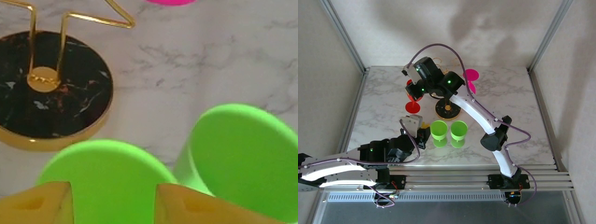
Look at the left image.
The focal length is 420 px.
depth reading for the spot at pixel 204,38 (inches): 23.0
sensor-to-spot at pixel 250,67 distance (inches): 22.5
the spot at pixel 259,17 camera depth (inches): 25.5
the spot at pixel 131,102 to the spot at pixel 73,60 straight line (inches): 3.2
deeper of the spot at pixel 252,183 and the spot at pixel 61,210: spot at pixel 252,183
